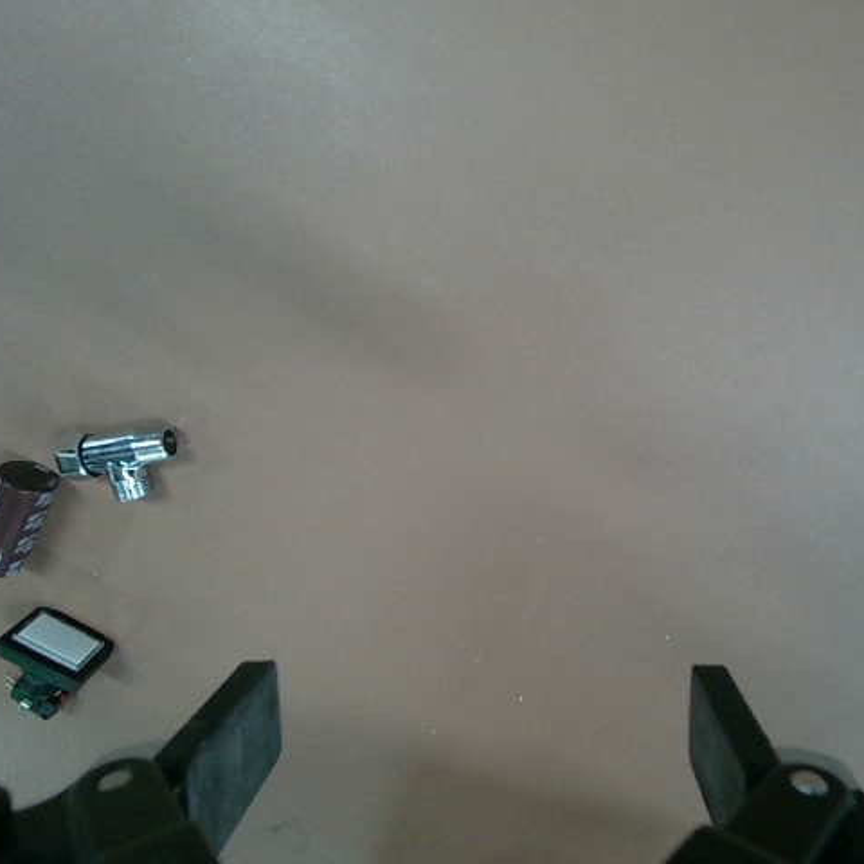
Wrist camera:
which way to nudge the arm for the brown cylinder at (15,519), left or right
Left.

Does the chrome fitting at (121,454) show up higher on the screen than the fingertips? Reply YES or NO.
YES.

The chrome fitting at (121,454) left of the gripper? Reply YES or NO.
YES.

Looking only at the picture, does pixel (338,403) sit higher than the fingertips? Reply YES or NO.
YES.

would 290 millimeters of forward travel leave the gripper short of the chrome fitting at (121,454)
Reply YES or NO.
NO.

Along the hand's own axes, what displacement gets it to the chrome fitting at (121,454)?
20.7 centimeters to the left, 3.6 centimeters up, 20.9 centimeters forward.

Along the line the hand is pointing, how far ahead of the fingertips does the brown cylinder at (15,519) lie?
About 21.1 centimeters.

